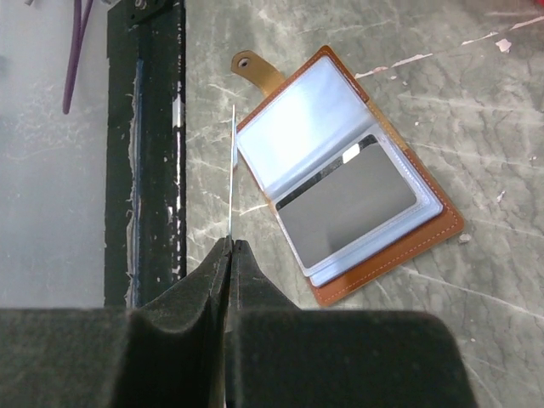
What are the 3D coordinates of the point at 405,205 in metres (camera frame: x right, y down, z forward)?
(0.079, 0.001, 0.226)

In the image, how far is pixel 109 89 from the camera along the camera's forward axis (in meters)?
0.423

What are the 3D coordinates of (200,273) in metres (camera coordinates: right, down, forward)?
(-0.021, 0.020, 0.104)

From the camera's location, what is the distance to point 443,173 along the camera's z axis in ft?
0.746

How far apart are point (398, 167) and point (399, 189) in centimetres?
1.4

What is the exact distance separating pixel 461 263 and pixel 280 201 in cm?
12.2

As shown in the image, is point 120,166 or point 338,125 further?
point 120,166

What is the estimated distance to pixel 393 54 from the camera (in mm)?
251

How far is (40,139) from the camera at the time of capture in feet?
1.693

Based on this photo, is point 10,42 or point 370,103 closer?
point 370,103

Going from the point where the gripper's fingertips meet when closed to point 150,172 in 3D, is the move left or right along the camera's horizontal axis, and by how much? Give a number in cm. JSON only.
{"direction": "left", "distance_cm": 11.0}

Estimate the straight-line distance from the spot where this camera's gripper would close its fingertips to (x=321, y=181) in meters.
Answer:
0.125

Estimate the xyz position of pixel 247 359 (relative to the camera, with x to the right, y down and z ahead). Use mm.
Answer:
(-2, 13, 30)

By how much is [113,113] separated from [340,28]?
0.274m

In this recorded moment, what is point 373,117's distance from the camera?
0.803ft

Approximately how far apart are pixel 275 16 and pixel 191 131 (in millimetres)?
125

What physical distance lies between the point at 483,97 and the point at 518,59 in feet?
0.083

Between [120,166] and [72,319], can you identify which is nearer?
[72,319]

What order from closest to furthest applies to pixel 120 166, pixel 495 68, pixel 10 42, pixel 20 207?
pixel 495 68
pixel 120 166
pixel 20 207
pixel 10 42

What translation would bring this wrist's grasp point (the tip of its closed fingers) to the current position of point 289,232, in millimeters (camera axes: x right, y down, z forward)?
(28, 2, 118)

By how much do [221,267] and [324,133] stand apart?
0.571 ft

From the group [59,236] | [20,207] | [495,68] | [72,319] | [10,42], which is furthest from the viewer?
[10,42]

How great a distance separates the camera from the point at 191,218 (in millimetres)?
336

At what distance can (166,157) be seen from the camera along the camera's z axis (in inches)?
14.29

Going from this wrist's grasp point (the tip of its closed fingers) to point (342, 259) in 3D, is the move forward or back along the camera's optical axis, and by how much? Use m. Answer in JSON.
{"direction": "forward", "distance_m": 0.094}

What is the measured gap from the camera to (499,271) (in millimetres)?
207

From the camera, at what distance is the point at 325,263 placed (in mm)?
249
